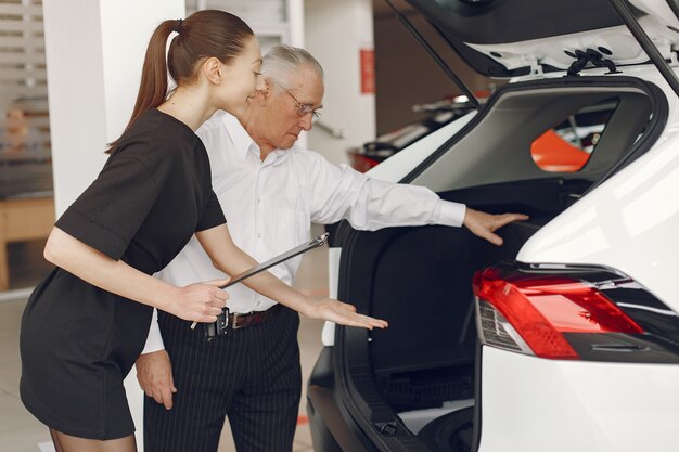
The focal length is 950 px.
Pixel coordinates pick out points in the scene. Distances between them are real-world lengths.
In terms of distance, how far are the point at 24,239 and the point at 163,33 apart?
6.20 metres

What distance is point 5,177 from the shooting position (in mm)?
7836

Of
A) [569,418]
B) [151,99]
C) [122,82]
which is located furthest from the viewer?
[122,82]

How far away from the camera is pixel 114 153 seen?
2045 mm

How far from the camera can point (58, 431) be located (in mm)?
2162

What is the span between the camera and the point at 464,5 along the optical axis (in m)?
2.80

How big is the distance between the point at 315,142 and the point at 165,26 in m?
9.94

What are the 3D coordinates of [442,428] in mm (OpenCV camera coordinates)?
(304, 601, 2824)

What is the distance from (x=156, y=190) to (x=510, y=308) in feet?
2.55

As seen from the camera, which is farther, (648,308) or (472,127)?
(472,127)

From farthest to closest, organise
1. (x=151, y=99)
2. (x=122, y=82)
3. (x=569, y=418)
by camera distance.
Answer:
1. (x=122, y=82)
2. (x=151, y=99)
3. (x=569, y=418)

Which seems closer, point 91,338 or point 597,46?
point 91,338

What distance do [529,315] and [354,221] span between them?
3.04 feet

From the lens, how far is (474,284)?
2125 millimetres

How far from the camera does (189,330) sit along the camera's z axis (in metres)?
2.44

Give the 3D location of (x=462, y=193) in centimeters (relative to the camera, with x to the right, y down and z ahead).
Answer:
(39, -10, 300)

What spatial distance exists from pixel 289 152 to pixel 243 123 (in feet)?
0.55

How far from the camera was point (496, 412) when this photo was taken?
1971mm

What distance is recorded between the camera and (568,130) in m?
6.40

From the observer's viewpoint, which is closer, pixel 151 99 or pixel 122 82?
pixel 151 99

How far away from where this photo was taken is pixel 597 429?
1848 millimetres

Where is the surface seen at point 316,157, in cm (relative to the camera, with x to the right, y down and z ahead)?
(-7, -20, 274)

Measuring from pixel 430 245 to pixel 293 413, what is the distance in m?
0.72
